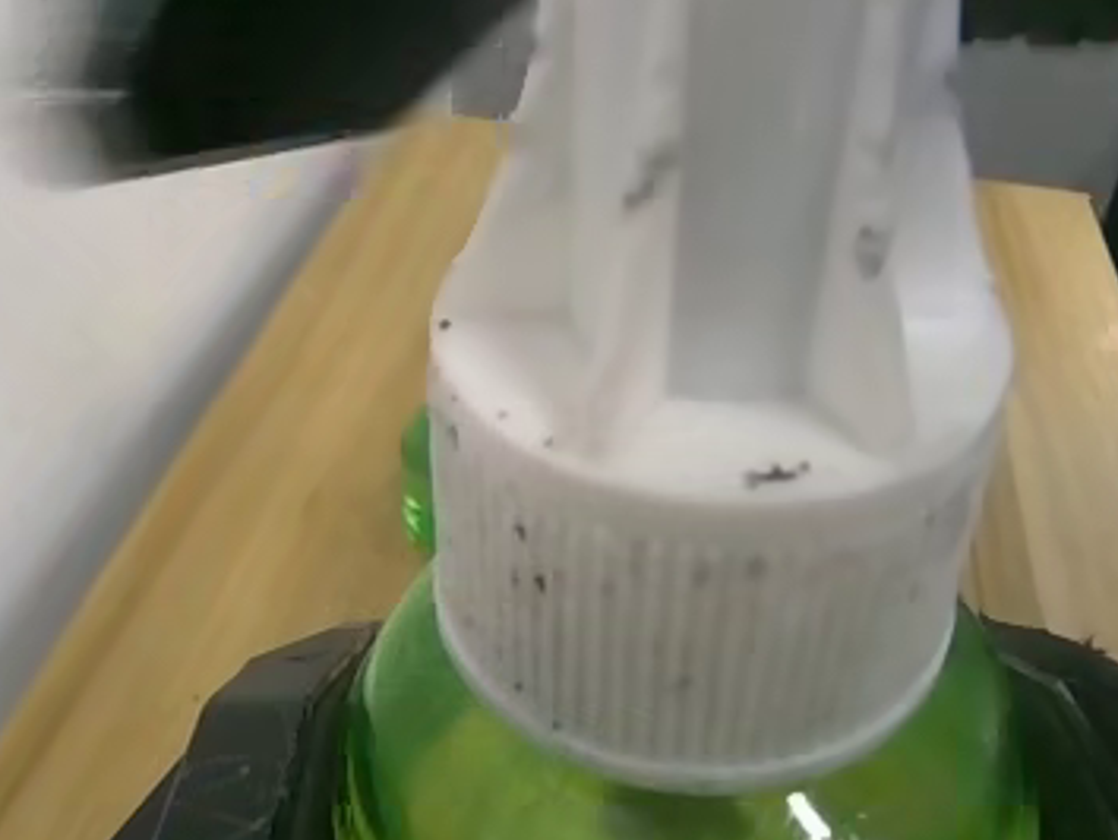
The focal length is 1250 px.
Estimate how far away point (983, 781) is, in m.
0.068
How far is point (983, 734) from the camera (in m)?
0.069
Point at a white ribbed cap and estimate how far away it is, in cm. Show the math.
Pixel: (724, 339)
Endpoints: (443, 293), (990, 293)
Size in pixels = 990 - 443 = 547 px
Actual size: about 2.6 cm
Depth = focal length * actual size / size in pixels = 1250 * 2.6 / 547 = 5.9 cm
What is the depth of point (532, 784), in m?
0.064
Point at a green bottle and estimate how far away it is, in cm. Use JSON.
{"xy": [690, 822], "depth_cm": 6.3}
